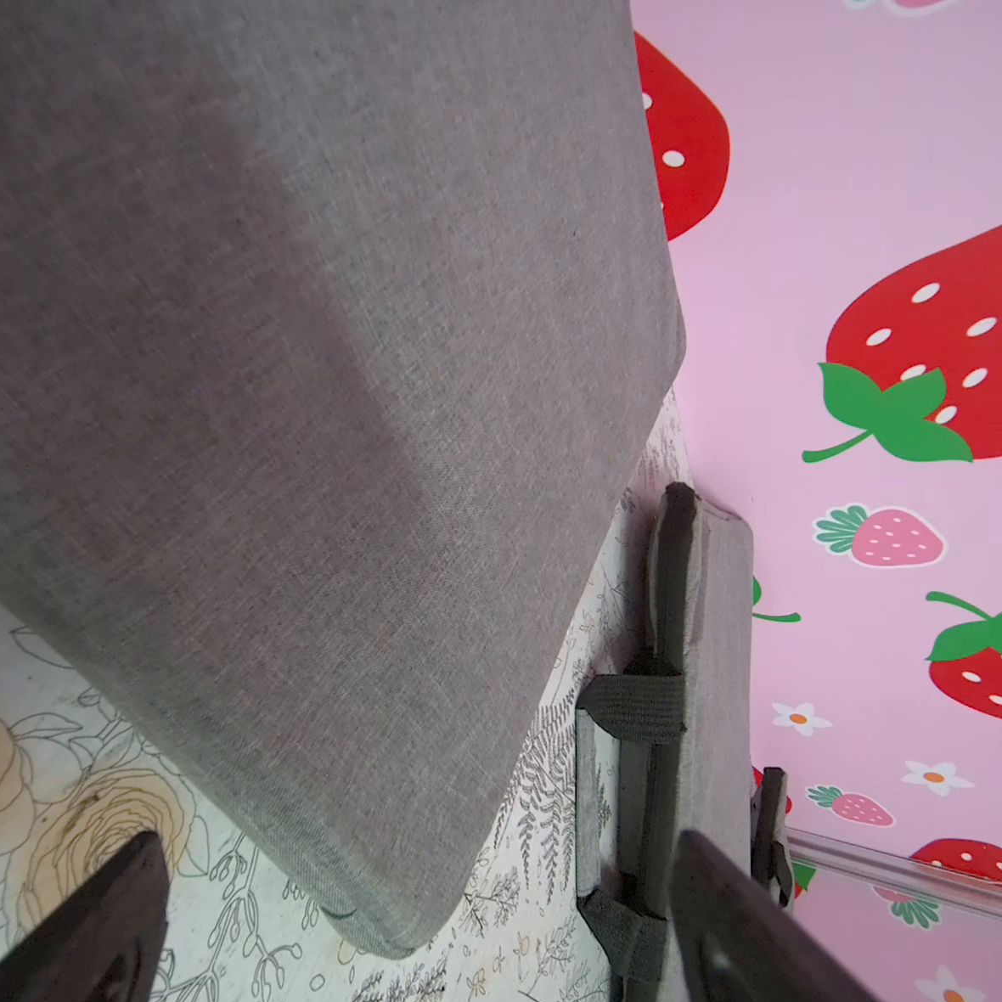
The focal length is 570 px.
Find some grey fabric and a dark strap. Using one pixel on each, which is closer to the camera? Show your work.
Grey fabric: pixel (210, 291), depth ≈ 11.3 cm
Dark strap: pixel (634, 706), depth ≈ 33.8 cm
Compare the depths: 11.3 < 33.8
Closer: grey fabric
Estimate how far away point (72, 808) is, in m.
0.129
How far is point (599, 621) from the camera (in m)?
0.351
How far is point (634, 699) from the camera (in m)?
0.338
